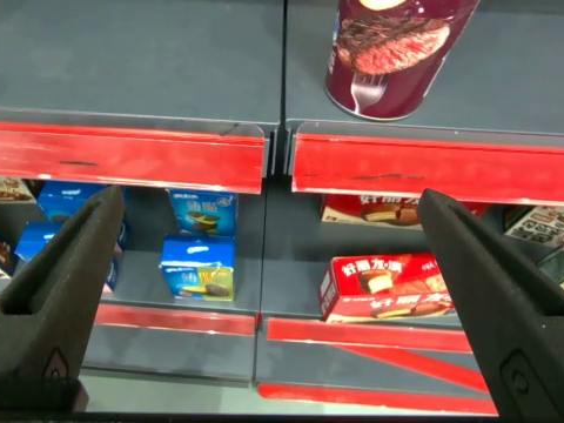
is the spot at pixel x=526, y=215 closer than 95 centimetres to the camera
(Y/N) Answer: Y
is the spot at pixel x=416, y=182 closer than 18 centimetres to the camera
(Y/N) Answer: N
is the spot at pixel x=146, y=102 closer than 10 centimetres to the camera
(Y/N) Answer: N
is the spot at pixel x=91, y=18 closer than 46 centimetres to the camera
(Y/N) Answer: Y
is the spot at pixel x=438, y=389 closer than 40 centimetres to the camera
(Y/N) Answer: N
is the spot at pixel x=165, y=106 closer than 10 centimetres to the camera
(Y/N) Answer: N
